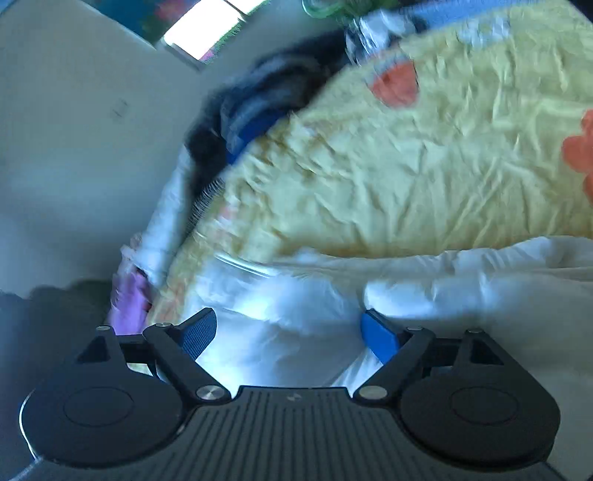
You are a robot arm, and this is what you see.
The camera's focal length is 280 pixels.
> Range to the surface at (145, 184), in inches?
70.2 in.
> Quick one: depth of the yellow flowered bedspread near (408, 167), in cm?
24.7 cm.
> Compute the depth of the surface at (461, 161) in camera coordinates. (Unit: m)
0.200 m.
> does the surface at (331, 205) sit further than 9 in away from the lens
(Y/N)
Y.
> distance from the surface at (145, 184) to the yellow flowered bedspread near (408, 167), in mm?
1982 mm.
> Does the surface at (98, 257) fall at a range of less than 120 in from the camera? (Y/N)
Y.
